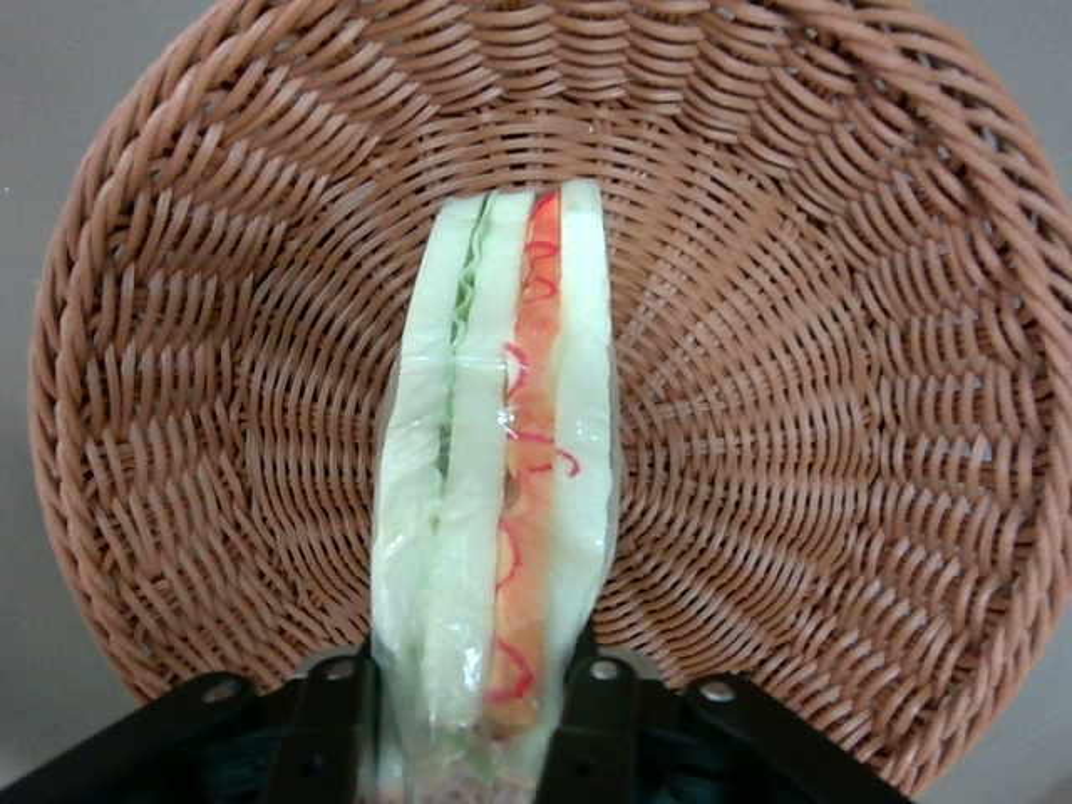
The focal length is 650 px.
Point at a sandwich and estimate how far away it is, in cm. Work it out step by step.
Position in the image: (493, 471)
Endpoints: (376, 484), (617, 499)
Span in pixels = √((617 − 376)² + (499 − 484)²) = 241 px
Physical span ≈ 5.1 cm
Depth = focal length × physical span ÷ span in pixels = 650 × 5.1 ÷ 241 = 13.8 cm
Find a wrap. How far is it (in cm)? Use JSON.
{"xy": [503, 360], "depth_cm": 14.9}
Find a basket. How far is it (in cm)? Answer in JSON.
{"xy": [803, 404], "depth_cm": 20.9}
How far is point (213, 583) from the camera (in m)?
0.218
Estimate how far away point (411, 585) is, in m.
0.126
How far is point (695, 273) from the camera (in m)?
0.204
